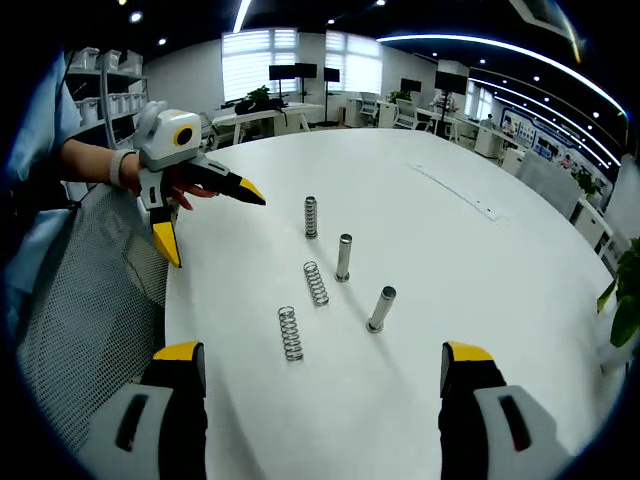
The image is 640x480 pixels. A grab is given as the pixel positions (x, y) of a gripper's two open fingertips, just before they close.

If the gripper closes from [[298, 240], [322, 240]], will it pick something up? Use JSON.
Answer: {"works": false, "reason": "misses"}

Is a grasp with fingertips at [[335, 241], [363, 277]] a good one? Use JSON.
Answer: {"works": true}

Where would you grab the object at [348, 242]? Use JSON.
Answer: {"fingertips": [[319, 262], [366, 255]]}

